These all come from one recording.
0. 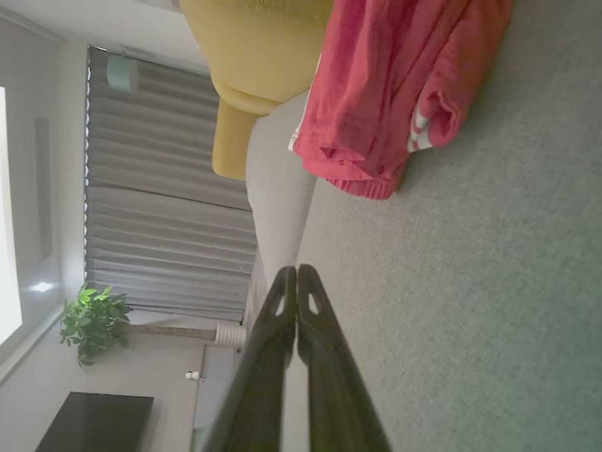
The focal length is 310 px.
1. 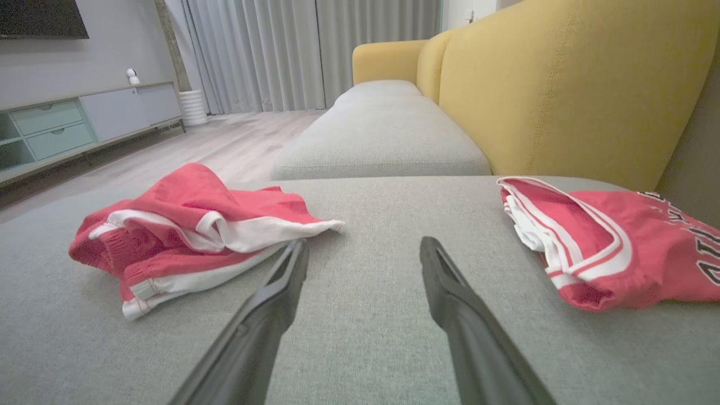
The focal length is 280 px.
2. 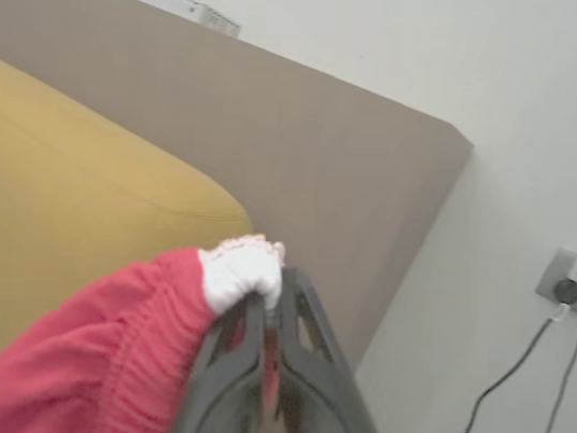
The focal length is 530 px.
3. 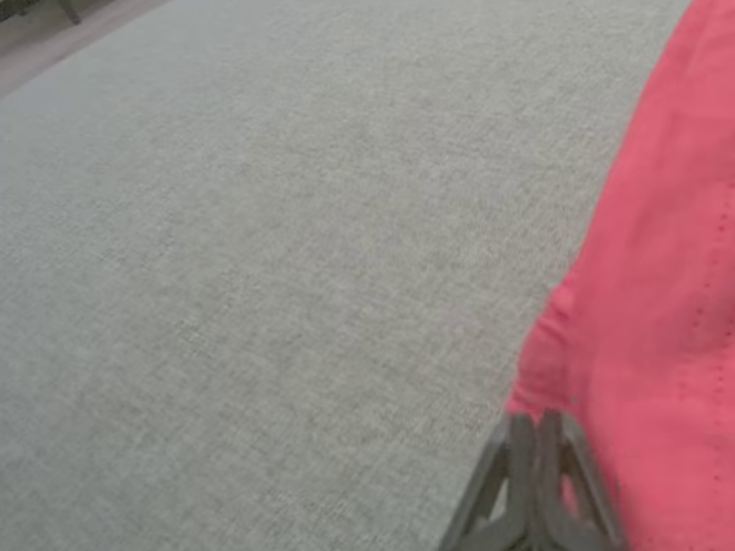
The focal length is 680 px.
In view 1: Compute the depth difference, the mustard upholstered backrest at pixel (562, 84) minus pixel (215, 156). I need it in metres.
-1.56
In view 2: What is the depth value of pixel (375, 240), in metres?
0.82
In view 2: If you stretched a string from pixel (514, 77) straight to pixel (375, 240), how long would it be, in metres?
0.40
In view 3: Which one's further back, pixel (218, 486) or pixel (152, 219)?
pixel (152, 219)
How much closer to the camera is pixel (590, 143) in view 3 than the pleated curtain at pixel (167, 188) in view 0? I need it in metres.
3.54
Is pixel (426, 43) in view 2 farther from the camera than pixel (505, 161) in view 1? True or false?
True.
